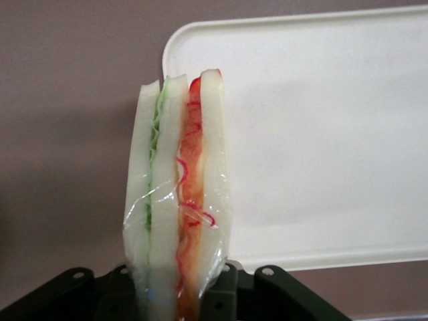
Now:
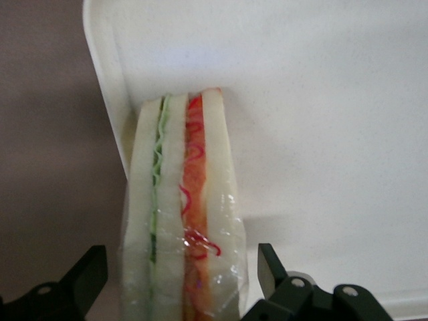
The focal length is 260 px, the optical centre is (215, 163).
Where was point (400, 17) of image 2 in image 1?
[342, 69]
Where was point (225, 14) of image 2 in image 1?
[242, 59]
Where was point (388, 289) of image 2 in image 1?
[339, 246]
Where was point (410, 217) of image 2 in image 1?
[352, 193]
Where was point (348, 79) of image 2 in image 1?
[313, 101]
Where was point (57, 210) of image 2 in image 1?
[120, 175]
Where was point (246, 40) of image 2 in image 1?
[254, 75]
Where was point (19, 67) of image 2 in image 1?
[114, 80]
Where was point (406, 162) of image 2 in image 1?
[349, 156]
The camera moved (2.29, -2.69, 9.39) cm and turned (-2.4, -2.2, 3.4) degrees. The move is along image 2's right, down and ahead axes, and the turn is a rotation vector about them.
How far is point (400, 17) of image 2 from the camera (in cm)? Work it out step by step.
Same point in image 1: (342, 69)
Lens distortion: small
With the camera's turn undone = (342, 69) rotated by (2.4, 2.2, -3.4) degrees = (351, 46)
Shift in x = 351 − 400 = -49 px
Pixels from centre = 351 − 215 = 136 px
Depth = (focal length × move right − pixels from centre × move ahead) ÷ shift = (260 × 2.29 − 136 × 9.39) ÷ (-49) = (595.4 − 1277.04) ÷ (-49) = -681.64 ÷ (-49) = 13.9 cm
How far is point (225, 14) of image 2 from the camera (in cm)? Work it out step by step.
Same point in image 1: (242, 59)
Lens distortion: small
With the camera's turn undone = (242, 59) rotated by (2.4, 2.2, -3.4) degrees = (246, 44)
Shift in y = 44 − 14 = 30 px
Pixels from centre = 44 − 163 = -119 px
Depth = (focal length × move down − pixels from centre × move ahead) ÷ shift = (260 × (-2.69) − (-119) × 9.39) ÷ 30 = (-699.4 − (-1117.41)) ÷ 30 = 418.01 ÷ 30 = 13.9 cm
